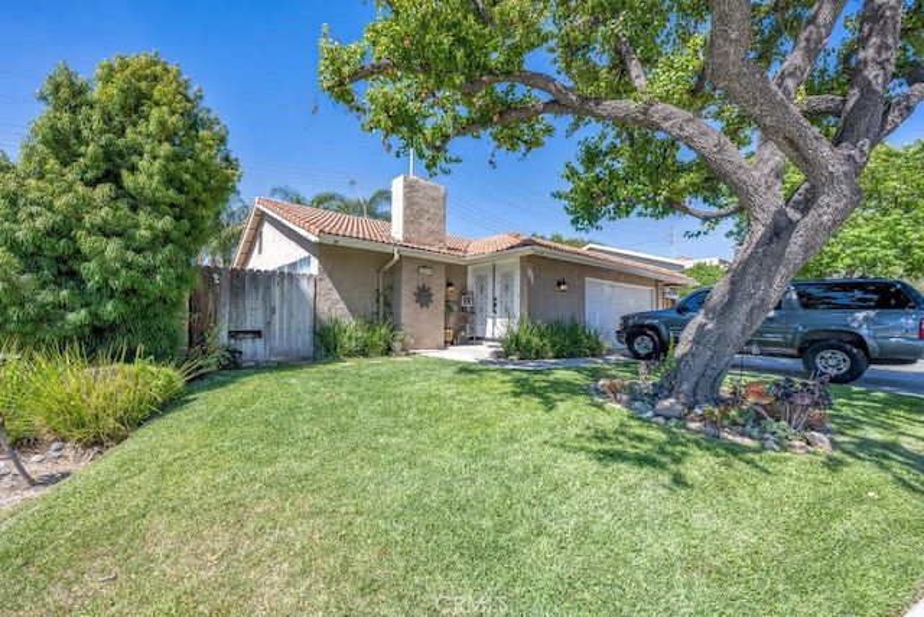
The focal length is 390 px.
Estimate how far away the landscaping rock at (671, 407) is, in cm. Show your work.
Endpoints: (654, 409), (686, 409)
Physical size ≈ 38.2 cm
Apparent size = 686 − 654 = 32 px
Distance from the camera = focal length × physical size / apparent size = 390 × 38.2 / 32 = 465.6 cm
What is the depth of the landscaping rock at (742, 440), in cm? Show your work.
Endpoints: (720, 434), (758, 446)
Physical size ≈ 41.7 cm
Apparent size = √((758 − 720)² + (446 − 434)²) = 40 px
Distance from the camera = focal length × physical size / apparent size = 390 × 41.7 / 40 = 406.6 cm
